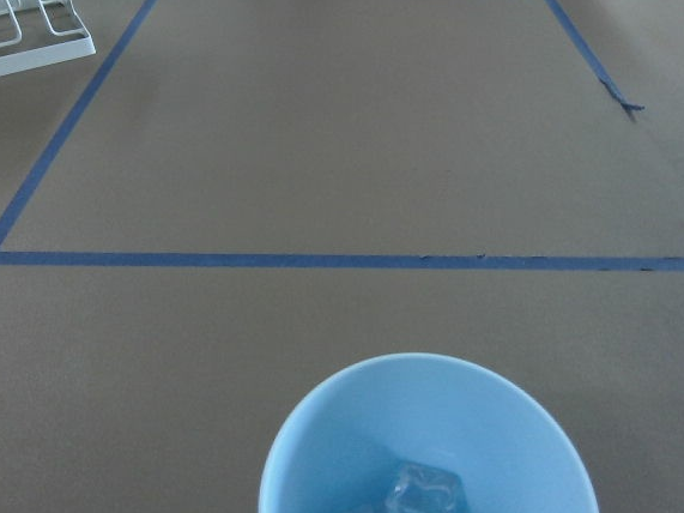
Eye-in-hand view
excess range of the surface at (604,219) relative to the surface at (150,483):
11.0 centimeters
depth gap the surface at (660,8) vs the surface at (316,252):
24.6 centimeters
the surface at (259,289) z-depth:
28.7 centimeters
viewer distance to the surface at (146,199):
33.6 centimeters
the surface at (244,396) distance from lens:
24.3 centimeters
